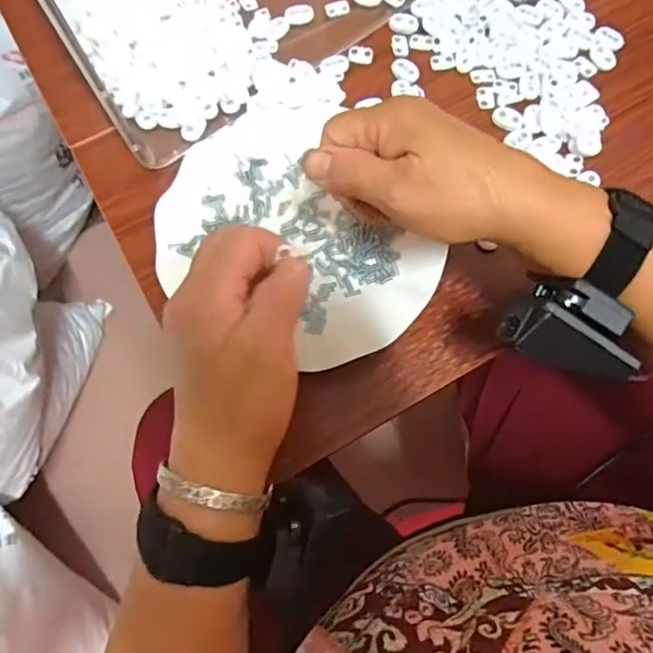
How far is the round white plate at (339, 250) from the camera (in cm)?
36.9
